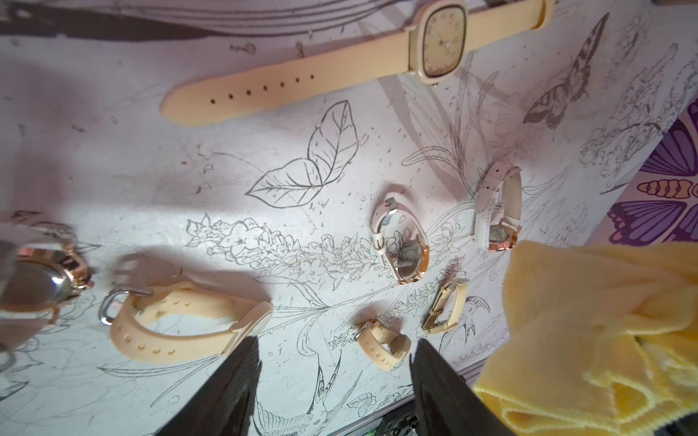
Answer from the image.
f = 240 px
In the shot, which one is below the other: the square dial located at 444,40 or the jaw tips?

the jaw tips

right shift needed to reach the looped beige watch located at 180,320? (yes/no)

no

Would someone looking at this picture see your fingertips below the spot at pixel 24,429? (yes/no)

no

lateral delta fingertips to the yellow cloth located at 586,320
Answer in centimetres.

11.2 cm to the right

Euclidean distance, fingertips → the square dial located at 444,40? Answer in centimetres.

14.8 cm

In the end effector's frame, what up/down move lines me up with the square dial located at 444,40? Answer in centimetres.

10.6 cm up

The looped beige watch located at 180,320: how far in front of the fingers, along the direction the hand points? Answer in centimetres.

3.4 cm

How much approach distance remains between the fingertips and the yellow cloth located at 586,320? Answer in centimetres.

1.5 cm

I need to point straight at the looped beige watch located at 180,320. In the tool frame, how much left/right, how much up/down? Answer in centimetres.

8.7 cm to the left and 2.3 cm down

